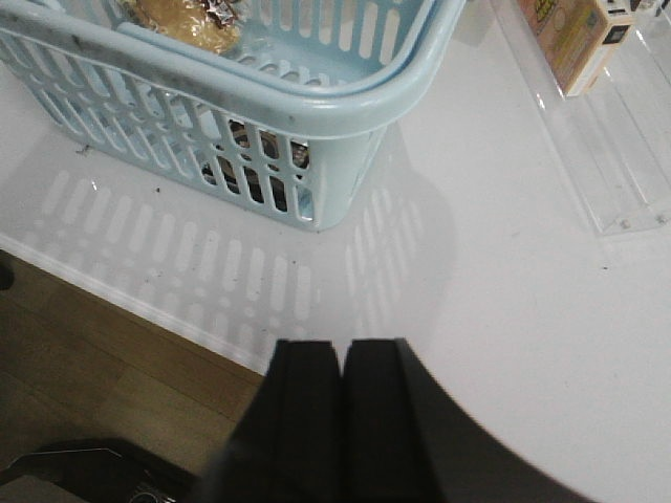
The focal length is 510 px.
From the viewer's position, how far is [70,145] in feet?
1.42

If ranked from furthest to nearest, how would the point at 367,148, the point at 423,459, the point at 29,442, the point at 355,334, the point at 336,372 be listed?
1. the point at 29,442
2. the point at 355,334
3. the point at 367,148
4. the point at 336,372
5. the point at 423,459

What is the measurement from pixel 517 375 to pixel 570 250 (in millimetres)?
114

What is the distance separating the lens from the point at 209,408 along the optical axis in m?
1.10

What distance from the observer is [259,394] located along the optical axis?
94 mm

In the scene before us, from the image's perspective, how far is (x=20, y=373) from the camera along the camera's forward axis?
1.11 meters

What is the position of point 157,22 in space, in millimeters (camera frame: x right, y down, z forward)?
(-135, -168, 404)

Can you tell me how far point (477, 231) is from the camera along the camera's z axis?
413mm

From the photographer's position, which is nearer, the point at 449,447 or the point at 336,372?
the point at 449,447

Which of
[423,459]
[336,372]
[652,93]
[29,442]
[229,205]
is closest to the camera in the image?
[423,459]

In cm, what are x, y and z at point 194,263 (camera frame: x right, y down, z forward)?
(-10.4, 1.8, 39.1)

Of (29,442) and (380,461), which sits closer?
(380,461)

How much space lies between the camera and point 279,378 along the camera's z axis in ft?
0.32

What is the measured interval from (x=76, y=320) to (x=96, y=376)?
144mm

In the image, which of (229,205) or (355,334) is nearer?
(355,334)

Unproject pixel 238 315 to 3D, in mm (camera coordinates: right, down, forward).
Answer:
(-68, 56, 375)

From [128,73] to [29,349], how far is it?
1.10 metres

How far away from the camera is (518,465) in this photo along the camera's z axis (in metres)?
0.07

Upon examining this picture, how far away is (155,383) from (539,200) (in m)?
0.94

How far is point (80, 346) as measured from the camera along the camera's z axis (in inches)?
44.99

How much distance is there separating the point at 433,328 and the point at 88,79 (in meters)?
0.28

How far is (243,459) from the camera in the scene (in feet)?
0.25
